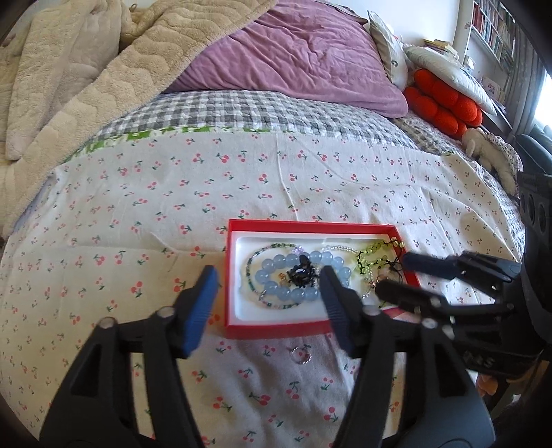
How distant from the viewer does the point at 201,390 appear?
122mm

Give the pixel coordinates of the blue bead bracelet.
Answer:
(297,278)

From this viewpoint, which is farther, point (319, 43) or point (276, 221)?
point (319, 43)

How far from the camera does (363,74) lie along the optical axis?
1.656ft

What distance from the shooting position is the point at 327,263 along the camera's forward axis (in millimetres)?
182

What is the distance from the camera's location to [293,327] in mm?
134

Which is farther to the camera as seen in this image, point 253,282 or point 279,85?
point 279,85

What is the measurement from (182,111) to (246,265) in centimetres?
30.3

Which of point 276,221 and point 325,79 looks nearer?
point 276,221

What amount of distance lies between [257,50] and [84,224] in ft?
1.80

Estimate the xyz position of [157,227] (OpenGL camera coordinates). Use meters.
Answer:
(-0.117, -0.011, -0.206)

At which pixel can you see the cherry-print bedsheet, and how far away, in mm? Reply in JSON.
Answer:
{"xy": [137, 214], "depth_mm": 210}

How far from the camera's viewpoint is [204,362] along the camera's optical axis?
0.14 meters

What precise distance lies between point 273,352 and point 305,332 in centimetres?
3.5

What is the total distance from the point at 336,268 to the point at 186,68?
0.52m

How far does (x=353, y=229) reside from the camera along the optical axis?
0.20 metres

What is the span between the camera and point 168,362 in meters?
0.05

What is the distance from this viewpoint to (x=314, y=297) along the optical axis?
158 mm

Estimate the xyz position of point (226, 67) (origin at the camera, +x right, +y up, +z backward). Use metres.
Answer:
(-0.096, 0.364, -0.415)
